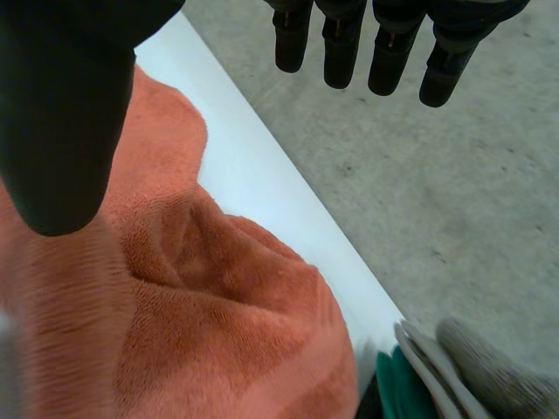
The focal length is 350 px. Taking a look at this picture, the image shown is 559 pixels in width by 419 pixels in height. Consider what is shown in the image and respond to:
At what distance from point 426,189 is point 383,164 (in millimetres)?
80

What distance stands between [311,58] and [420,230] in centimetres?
35.6

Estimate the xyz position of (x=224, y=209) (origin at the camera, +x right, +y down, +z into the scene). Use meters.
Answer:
(-0.054, 0.003, 0.364)

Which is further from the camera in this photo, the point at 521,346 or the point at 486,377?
the point at 521,346

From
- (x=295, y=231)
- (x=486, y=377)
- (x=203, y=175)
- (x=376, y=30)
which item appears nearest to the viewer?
(x=486, y=377)

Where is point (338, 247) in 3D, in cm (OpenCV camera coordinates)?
(10.0, 6.6, 55.7)

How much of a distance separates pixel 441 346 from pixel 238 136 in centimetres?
37.9

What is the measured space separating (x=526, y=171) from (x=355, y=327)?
34.1 cm

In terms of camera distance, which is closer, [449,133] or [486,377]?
[486,377]

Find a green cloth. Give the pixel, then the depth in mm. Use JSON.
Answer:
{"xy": [397, 384], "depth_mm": 290}

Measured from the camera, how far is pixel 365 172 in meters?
0.60

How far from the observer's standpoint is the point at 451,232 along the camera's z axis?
1.803 ft

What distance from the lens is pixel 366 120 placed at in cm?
58.7

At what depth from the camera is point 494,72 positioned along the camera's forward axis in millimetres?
500

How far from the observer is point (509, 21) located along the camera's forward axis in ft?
1.60

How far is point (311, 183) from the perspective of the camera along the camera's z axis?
2.106 feet

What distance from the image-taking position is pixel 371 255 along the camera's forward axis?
1.997 feet

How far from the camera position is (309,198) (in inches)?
23.60
